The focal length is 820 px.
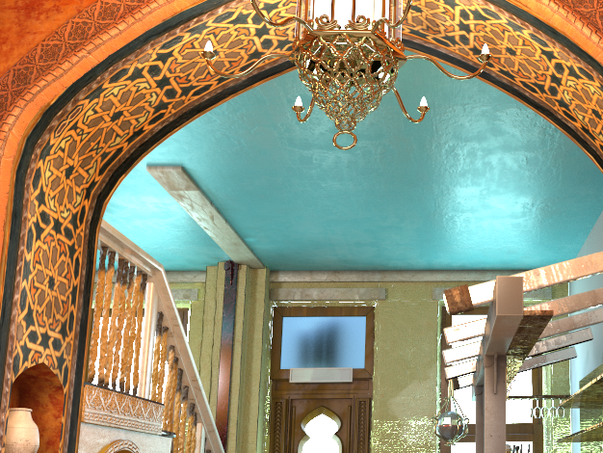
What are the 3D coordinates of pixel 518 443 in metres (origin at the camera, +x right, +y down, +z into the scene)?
(3.14, 3.14, 11.37)

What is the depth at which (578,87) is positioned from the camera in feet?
16.5

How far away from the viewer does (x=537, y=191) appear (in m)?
8.82

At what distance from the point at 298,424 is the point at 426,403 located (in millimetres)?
1919

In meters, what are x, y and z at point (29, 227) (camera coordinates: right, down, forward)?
(-1.48, 0.03, 5.09)

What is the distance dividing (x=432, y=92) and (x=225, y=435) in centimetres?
641

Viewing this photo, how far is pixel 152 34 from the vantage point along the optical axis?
5.18 meters

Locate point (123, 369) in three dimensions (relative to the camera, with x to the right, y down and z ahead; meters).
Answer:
(-1.30, 1.10, 6.61)

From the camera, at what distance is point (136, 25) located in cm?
501

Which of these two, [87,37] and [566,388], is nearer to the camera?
[87,37]

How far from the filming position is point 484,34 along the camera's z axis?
17.4 ft

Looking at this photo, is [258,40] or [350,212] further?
[350,212]

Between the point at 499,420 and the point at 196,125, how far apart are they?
3775 millimetres

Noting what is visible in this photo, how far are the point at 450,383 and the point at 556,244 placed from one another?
296cm

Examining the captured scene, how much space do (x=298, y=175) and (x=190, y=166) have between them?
3.45ft

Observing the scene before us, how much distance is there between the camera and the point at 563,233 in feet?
33.5

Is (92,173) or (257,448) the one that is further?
(257,448)

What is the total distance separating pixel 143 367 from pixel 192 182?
2.65 m

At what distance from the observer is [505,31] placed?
16.8 feet

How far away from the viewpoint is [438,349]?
1197 centimetres

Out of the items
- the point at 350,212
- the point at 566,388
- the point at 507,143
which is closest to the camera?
the point at 507,143

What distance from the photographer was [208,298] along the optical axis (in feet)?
40.7

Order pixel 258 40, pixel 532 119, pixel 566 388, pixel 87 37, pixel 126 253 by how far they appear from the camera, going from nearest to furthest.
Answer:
pixel 87 37 → pixel 258 40 → pixel 126 253 → pixel 532 119 → pixel 566 388
